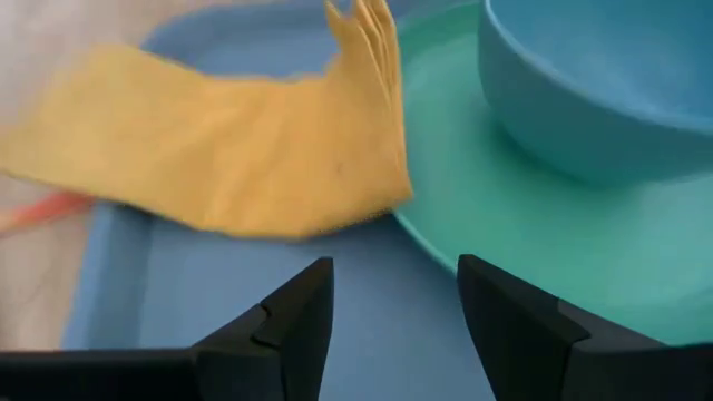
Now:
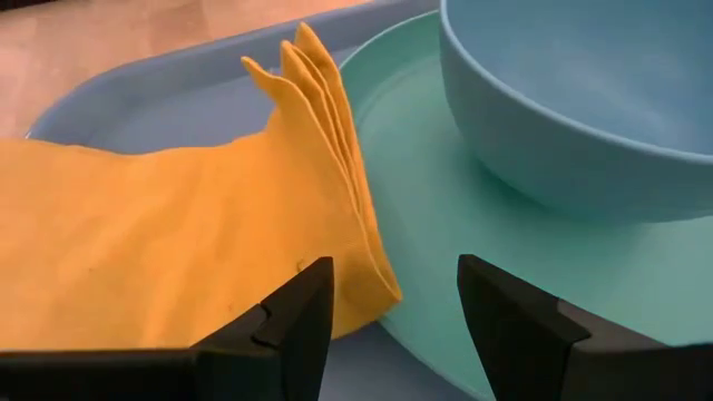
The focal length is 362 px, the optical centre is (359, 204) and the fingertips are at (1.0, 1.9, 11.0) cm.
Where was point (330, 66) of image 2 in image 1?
[389, 21]
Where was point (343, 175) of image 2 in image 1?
[382, 102]
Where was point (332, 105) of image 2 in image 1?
[386, 52]
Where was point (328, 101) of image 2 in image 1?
[383, 48]
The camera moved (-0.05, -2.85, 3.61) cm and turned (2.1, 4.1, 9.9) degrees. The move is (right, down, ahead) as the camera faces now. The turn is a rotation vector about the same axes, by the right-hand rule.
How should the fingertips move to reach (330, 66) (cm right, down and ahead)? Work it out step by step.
Match in image 1: (389, 21)
Lens distortion: small
With the camera's turn undone = (389, 21) rotated by (-2.1, -4.1, -9.9) degrees = (333, 37)
Shift in y = 37 - 66 = -29 px
Pixels from centre = 37 - 204 = -167 px
Depth = (focal length * move down - pixels from centre * move ahead) / shift = (362 * (-2.85) - (-167) * 3.61) / (-29) = (-1031.7 - (-602.87)) / (-29) = -428.83 / (-29) = 14.8 cm
Right of the camera = (x - centre x) * depth / focal length = (330 - 359) * 14.8 / 362 = -1.2 cm
Down from the camera = (y - centre y) * depth / focal length = (66 - 204) * 14.8 / 362 = -5.6 cm
From the fingertips = (right, down, depth) - fingertips = (-1.2, -5.6, 14.8) - (1.0, 1.9, 11.0) = (-2.2, -7.5, 3.8) cm
If I closed now, would that point be between the fingertips? no
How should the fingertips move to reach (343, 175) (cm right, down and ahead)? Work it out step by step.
Match in image 1: (382, 102)
Lens distortion: small
With the camera's turn undone = (382, 102) rotated by (-2.1, -4.1, -9.9) degrees = (340, 116)
Shift in y = 116 - 175 = -59 px
Pixels from centre = 116 - 204 = -88 px
Depth = (focal length * move down - pixels from centre * move ahead) / shift = (362 * (-2.85) - (-88) * 3.61) / (-59) = (-1031.7 - (-317.68)) / (-59) = -714.02 / (-59) = 12.1 cm
Right of the camera = (x - centre x) * depth / focal length = (343 - 359) * 12.1 / 362 = -0.5 cm
Down from the camera = (y - centre y) * depth / focal length = (175 - 204) * 12.1 / 362 = -1.0 cm
From the fingertips = (right, down, depth) - fingertips = (-0.5, -1.0, 12.1) - (1.0, 1.9, 11.0) = (-1.5, -2.9, 1.1) cm
If I closed now, would that point be between the fingertips? no
